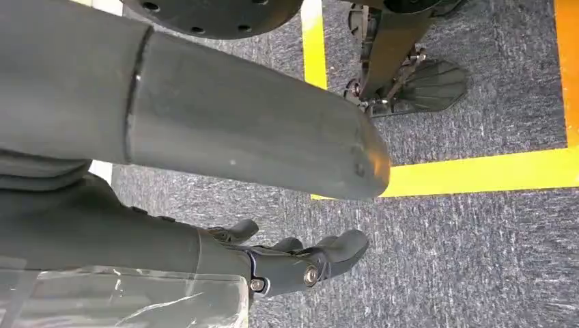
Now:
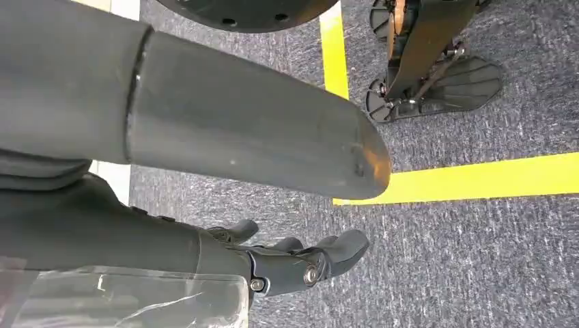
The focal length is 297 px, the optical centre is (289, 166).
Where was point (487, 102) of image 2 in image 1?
[454, 104]
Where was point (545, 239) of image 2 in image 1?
[500, 231]
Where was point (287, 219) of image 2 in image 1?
[267, 213]
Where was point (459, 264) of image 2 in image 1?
[425, 254]
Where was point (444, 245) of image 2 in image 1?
[412, 237]
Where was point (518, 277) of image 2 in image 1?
[476, 266]
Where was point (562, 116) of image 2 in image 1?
[518, 118]
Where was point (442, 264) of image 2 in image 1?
[409, 255]
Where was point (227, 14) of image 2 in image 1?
[195, 23]
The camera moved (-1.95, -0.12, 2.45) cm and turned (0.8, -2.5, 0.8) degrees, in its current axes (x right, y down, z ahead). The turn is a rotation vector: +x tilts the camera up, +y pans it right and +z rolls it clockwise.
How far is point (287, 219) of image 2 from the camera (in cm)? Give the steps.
Match in image 1: (267, 213)
Lens distortion: small
Corrected for the turn = (267, 213) rotated by (-0.8, 2.5, -0.8) degrees = (281, 217)
Parallax in x = 281 − 287 = -6 px, too small to triangulate
Depth ≈ 81.9 cm
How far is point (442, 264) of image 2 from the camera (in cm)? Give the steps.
Match in image 1: (409, 255)
Lens distortion: small
Corrected for the turn = (409, 255) rotated by (-0.8, 2.5, -0.8) degrees = (426, 259)
Parallax in x = 426 − 442 = -16 px
Pixels from centre = 426 − 289 = 137 px
Depth = (focal length × move right − pixels from centre × move ahead) ÷ parallax = (297 × (-1.95) − 137 × 2.45) ÷ (-16) = (-579.15 − 335.65) ÷ (-16) = -914.8 ÷ (-16) = 57.2 cm
